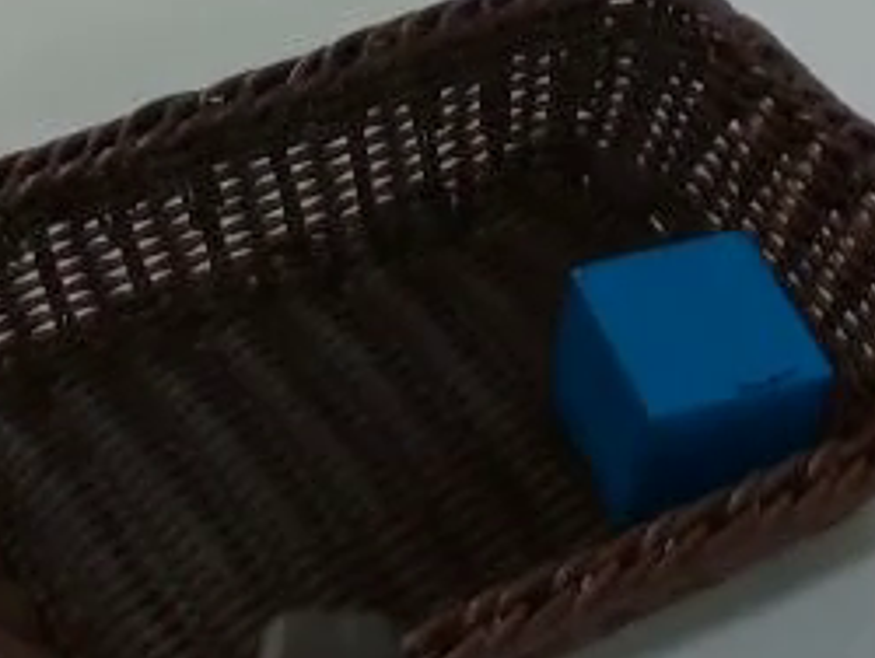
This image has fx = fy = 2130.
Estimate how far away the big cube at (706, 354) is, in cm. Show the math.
True size ≈ 7.1 cm
Edges: (558, 421), (800, 312)
Apparent size = sqrt((800 - 558)^2 + (421 - 312)^2) = 265 px
Depth = focal length * true size / apparent size = 2130 * 7.1 / 265 = 57.1 cm
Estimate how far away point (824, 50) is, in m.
0.716
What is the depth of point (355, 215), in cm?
63.0
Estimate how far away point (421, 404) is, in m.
0.594
